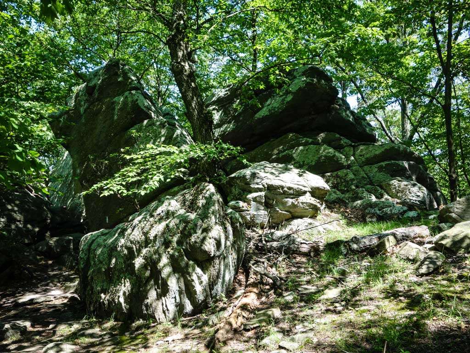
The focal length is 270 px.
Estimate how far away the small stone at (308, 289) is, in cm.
455.1
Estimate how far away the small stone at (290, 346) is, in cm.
321.9
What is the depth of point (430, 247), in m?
4.87
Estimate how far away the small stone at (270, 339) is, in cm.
343.0
